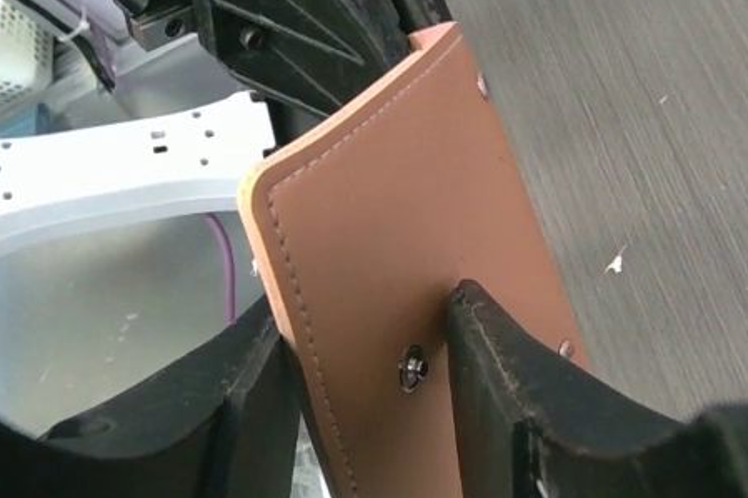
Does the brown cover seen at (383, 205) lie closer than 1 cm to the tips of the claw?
no

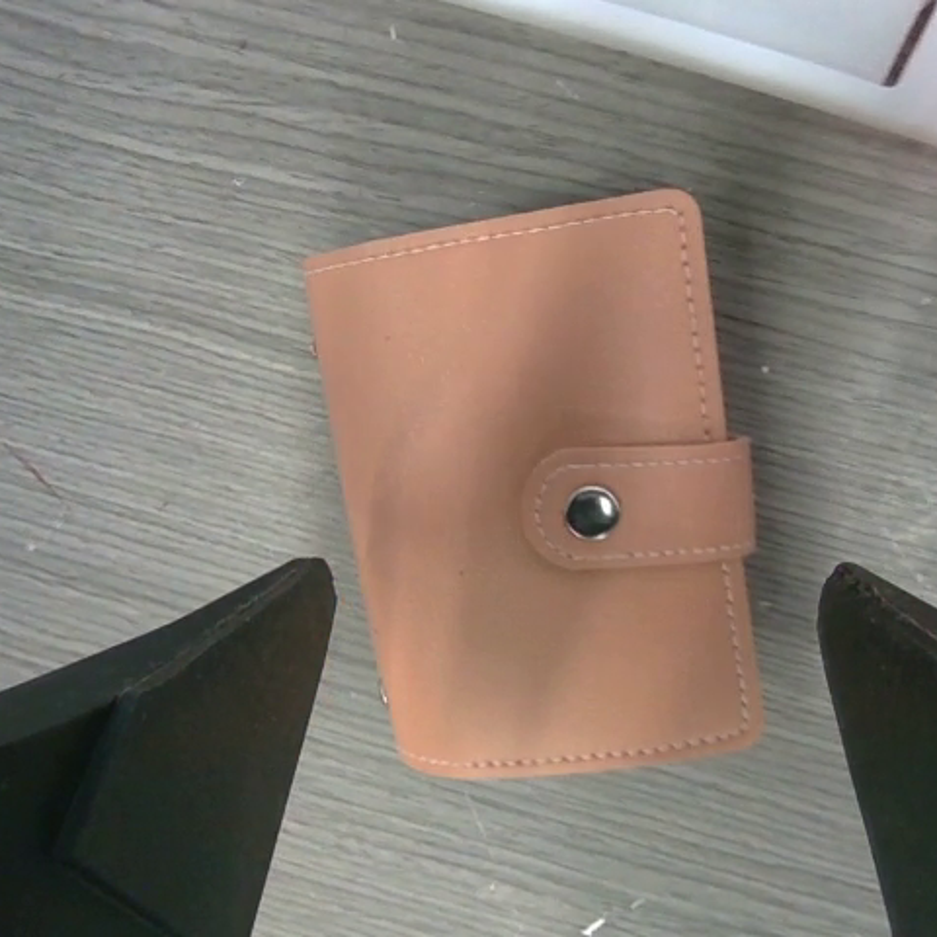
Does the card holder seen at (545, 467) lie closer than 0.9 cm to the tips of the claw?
no

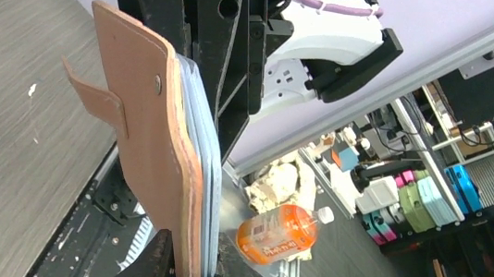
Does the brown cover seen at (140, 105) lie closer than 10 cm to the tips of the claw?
yes

